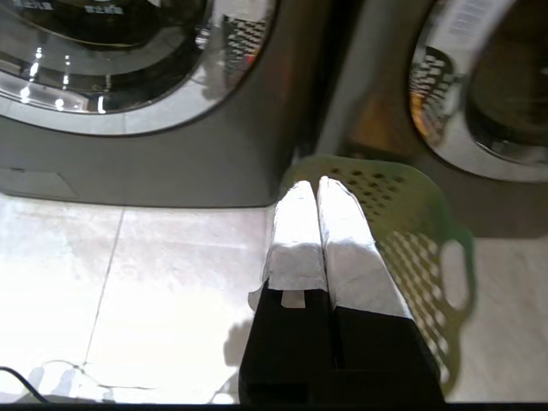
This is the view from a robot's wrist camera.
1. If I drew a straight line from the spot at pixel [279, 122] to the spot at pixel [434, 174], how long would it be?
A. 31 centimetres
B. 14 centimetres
A
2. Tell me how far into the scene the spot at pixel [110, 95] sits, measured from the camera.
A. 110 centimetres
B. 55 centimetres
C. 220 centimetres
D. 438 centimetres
B
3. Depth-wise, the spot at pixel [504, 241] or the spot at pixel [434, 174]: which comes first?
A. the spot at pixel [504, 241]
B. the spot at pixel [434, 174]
B
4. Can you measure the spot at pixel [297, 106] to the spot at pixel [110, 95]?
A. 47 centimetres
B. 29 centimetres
B
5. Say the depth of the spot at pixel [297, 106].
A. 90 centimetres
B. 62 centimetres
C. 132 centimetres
B
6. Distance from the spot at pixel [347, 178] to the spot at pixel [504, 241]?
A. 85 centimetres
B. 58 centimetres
B
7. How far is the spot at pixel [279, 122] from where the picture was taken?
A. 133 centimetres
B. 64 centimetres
B
